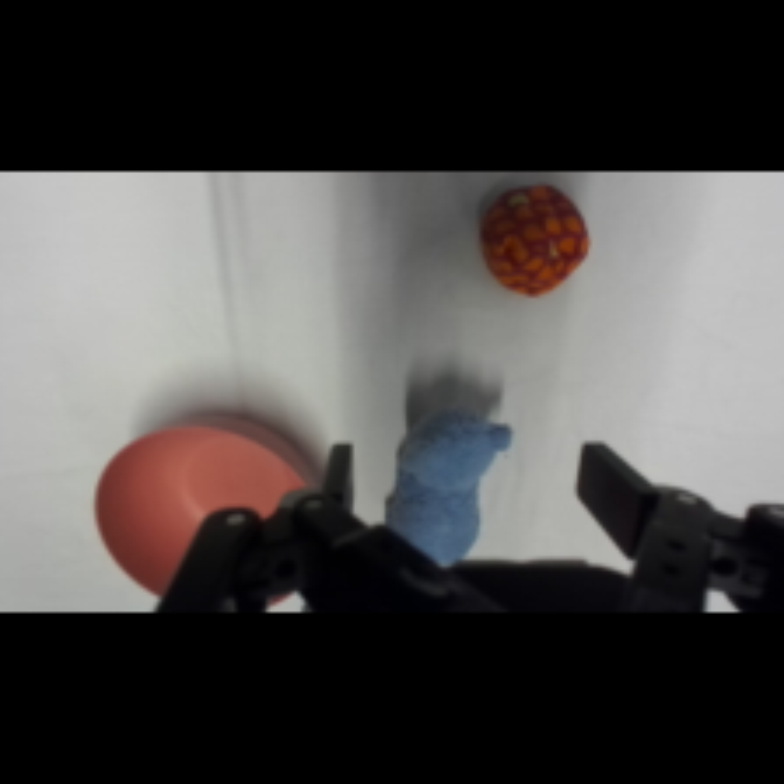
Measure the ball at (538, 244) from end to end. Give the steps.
Physical size ≈ 6.6 cm
Edge pixels: (495, 201), (569, 275)
Size in the image = √((569 − 495)² + (275 − 201)²) = 105 px
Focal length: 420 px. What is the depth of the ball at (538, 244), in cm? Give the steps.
Depth = focal length × physical size / size in the image = 420 × 6.6 / 105 = 26.4 cm
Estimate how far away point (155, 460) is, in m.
0.342
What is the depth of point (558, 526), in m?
0.386
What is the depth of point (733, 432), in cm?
34.9
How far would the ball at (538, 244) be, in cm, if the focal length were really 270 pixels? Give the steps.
Depth = focal length × physical size / size in the image = 270 × 6.6 / 105 = 17.0 cm
